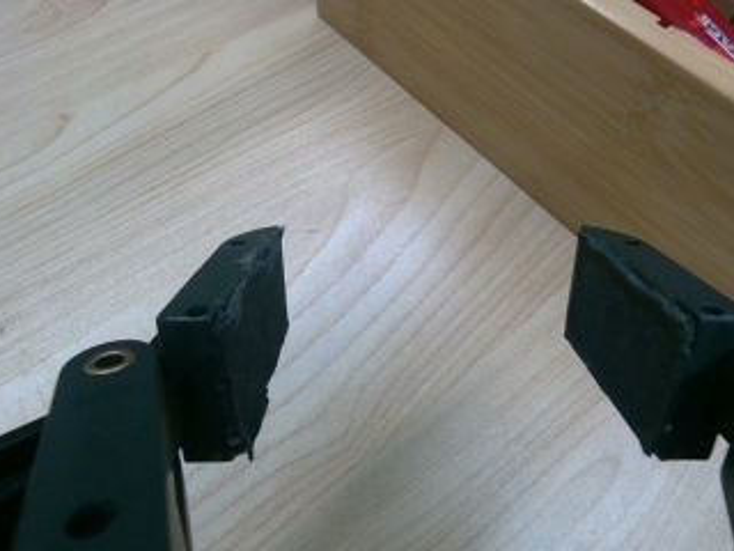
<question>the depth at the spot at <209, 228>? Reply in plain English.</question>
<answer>That's 181 mm.</answer>
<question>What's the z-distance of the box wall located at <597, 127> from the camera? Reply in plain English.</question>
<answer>The camera is 150 mm from the box wall located at <597, 127>.</answer>
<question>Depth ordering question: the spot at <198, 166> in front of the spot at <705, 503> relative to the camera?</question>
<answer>no</answer>
